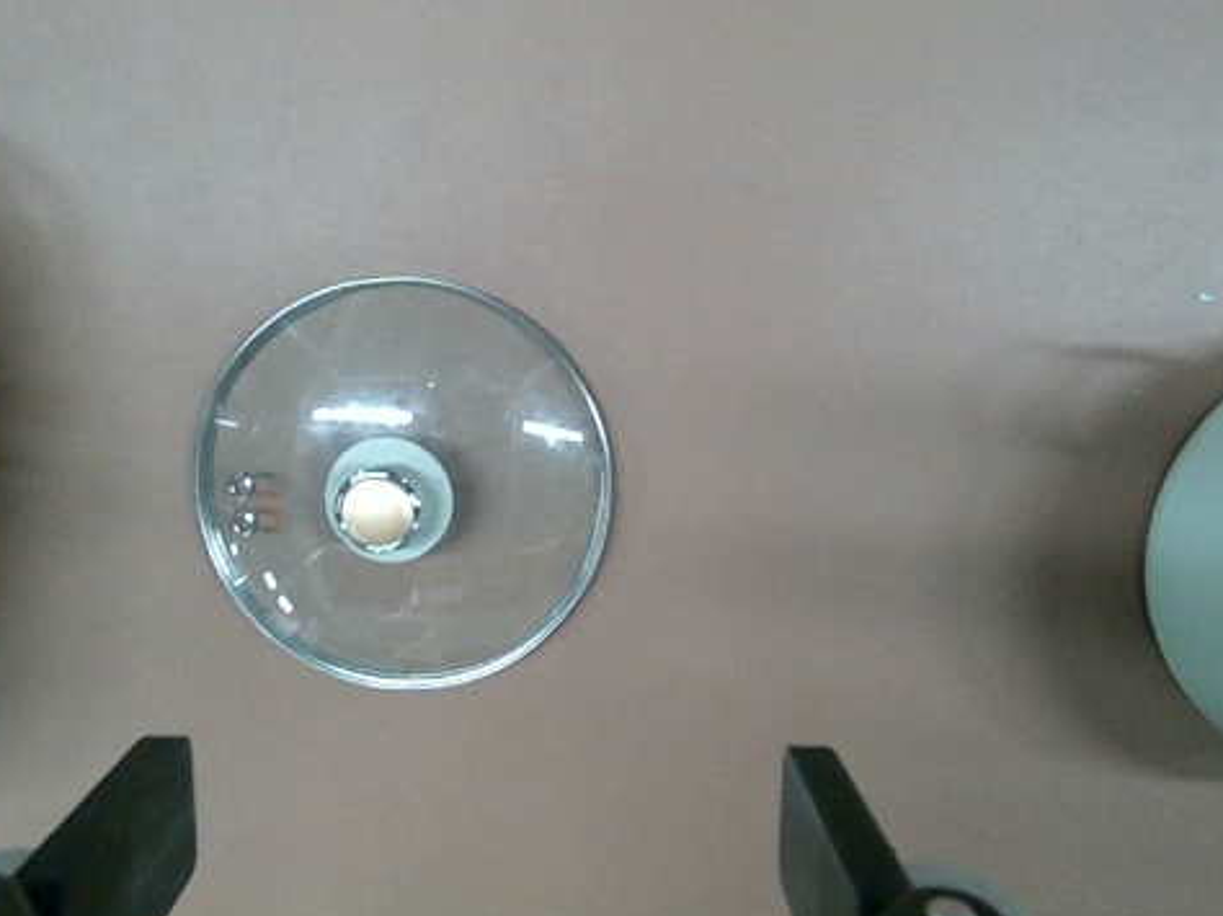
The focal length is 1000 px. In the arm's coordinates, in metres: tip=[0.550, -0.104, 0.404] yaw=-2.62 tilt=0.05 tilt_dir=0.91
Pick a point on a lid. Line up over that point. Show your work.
Lid: pixel (403, 468)
Spot straight below the gripper: (568, 454)
Error right in the picture ~ -0.086 m
Error up in the picture ~ 0.000 m
Picture right, in the arm's axes = (cos(yaw), sin(yaw)) = (cos(-2.62), sin(-2.62)) = (-0.867, -0.498)
Picture up, in the arm's axes = (-sin(yaw), cos(yaw)) = (0.498, -0.867)
Move = error right * picture right + error up * picture up = -0.086 * (-0.867, -0.498) + 0.000 * (0.498, -0.867) = (0.075, 0.043) m
New position = tip + move = (0.550, -0.104) + (0.075, 0.043) = (0.625, -0.061) m
Distance to move = sqrt(0.075**2 + 0.043**2) = 0.086 m
Lined up to begin with (within 0.02 m)? 0.086 >= 0.02, so no
